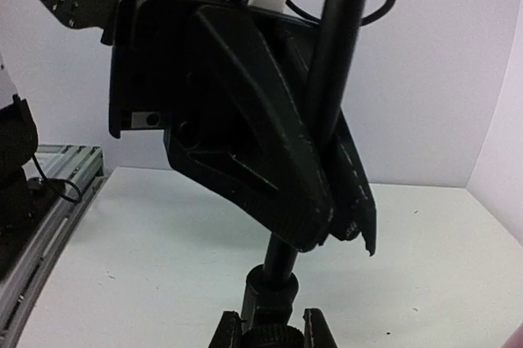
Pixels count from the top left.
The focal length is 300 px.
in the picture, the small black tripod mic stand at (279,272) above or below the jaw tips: above
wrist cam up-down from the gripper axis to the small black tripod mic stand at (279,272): 1.6 centimetres up
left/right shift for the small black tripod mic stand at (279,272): 0.2 centimetres to the right
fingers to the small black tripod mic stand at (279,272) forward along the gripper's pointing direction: 1.1 centimetres
